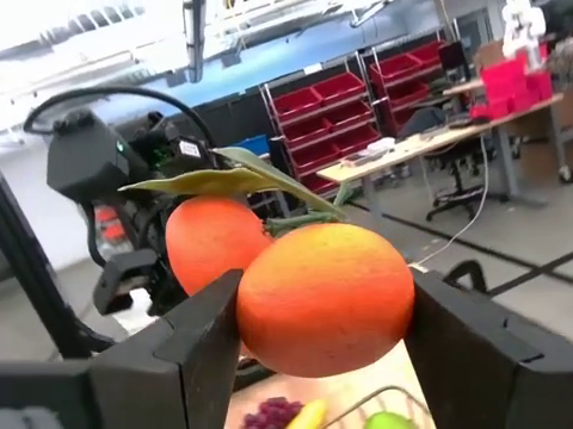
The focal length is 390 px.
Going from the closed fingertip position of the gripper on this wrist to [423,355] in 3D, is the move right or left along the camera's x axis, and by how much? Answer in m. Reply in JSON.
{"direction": "right", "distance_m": 0.022}

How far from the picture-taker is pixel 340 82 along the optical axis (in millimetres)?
4573

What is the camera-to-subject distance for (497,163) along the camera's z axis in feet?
10.926

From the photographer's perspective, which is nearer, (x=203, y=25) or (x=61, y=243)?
(x=203, y=25)

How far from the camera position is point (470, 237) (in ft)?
9.349

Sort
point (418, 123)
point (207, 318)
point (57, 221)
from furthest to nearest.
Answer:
1. point (57, 221)
2. point (418, 123)
3. point (207, 318)

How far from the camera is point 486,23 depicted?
16.515 ft

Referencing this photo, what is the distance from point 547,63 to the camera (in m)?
2.975

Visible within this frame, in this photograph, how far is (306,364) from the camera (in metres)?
0.087

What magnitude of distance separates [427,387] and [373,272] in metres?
0.029

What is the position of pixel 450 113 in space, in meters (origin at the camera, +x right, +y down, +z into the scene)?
(1.429, -0.878, 3.379)

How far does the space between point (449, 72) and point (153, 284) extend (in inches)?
196.19

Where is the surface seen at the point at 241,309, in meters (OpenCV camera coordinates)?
(-0.010, 0.022, 0.087)

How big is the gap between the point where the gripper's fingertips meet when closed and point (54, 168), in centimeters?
27.7

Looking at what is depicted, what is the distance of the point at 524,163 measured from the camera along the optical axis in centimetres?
364.1

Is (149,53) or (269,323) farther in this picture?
(149,53)

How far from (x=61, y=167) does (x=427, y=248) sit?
2912mm

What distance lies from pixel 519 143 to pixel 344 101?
187.0 cm

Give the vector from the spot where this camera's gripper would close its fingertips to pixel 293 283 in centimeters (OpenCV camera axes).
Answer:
(-0.8, -0.4, -2.5)

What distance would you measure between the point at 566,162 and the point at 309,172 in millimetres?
2402

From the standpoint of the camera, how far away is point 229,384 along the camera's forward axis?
3.42 inches

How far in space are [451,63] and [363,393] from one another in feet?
15.360

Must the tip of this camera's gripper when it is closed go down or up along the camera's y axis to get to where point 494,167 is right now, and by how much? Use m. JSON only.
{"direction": "up", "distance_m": 0.436}

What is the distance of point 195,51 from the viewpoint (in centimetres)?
416.6

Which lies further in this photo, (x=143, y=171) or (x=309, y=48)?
(x=309, y=48)

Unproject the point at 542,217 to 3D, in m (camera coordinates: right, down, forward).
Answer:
(1.829, 0.021, 2.767)

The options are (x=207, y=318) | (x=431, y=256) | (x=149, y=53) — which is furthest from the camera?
(x=149, y=53)
